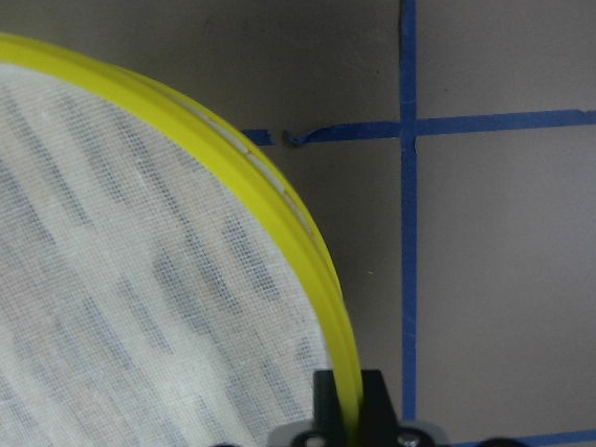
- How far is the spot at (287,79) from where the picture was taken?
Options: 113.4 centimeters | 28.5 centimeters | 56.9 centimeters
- 28.5 centimeters
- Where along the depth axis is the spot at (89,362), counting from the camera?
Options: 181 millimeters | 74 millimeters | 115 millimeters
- 181 millimeters
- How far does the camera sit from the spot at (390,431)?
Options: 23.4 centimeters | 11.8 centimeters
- 11.8 centimeters
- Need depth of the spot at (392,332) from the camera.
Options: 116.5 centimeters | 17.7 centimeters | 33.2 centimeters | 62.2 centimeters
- 33.2 centimeters
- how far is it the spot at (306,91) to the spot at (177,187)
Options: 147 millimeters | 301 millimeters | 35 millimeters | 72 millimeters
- 147 millimeters
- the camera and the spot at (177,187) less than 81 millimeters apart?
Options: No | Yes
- No
